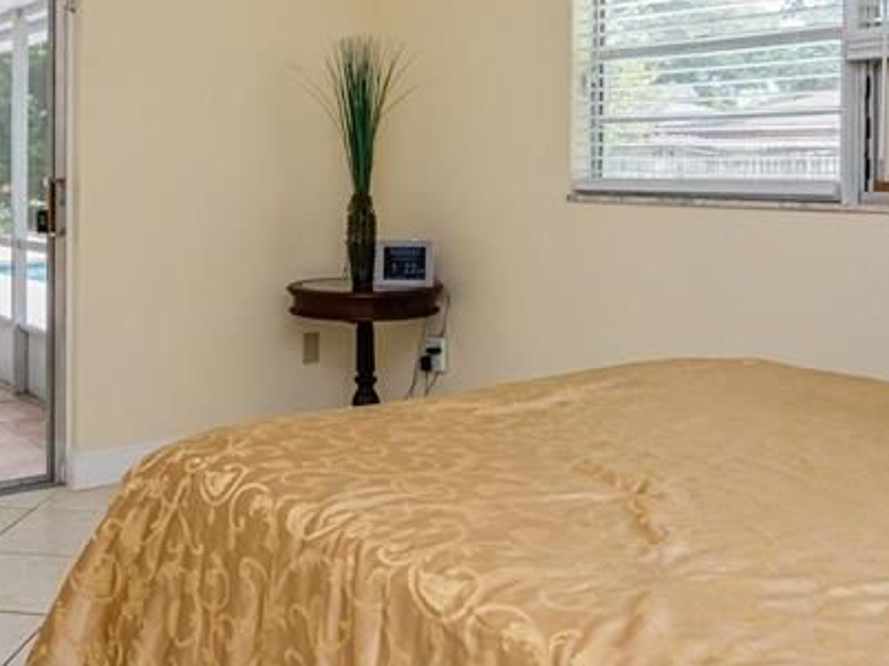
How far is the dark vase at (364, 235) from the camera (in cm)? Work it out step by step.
Edge pixels: (361, 191), (361, 292)
Physical size ≈ 37.4 cm
Apparent size = 292 - 191 = 101 px
Focal length ≈ 1070 px
Distance from the camera = focal length · physical size / apparent size = 1070 · 37.4 / 101 = 396.2 cm
